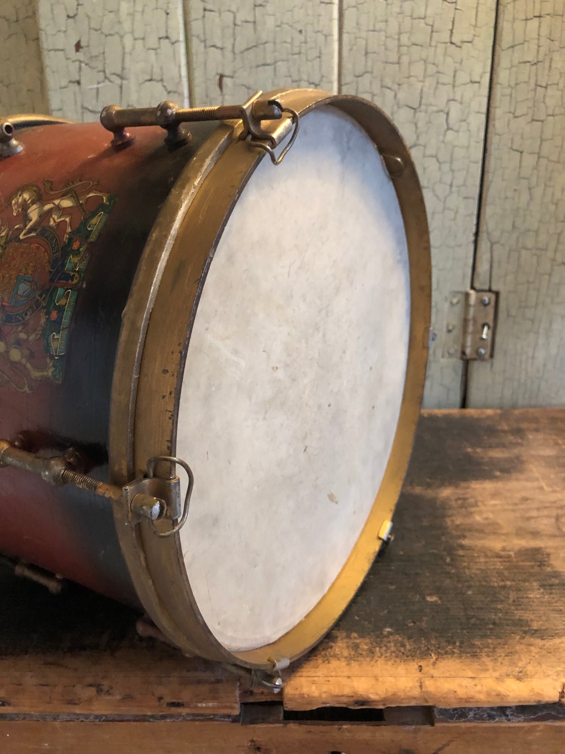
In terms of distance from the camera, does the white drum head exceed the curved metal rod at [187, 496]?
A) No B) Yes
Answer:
B
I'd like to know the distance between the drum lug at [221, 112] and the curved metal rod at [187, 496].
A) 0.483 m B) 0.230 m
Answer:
B
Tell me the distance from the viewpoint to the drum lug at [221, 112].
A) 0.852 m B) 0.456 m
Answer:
B
